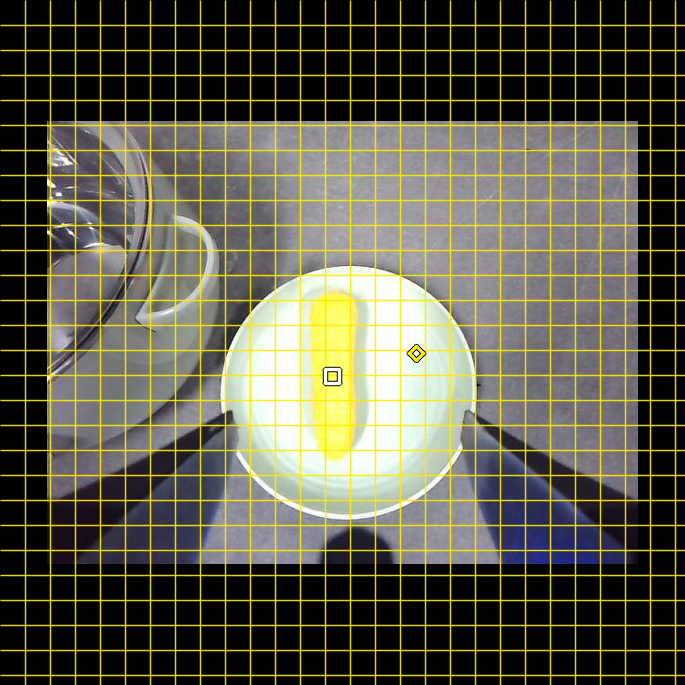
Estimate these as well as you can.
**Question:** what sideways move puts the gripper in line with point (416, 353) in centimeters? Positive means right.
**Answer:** +5.8

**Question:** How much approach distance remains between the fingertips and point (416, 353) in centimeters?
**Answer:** 21.0

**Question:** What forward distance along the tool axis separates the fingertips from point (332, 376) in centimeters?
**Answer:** 17.0

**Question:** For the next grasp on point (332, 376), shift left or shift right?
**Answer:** left

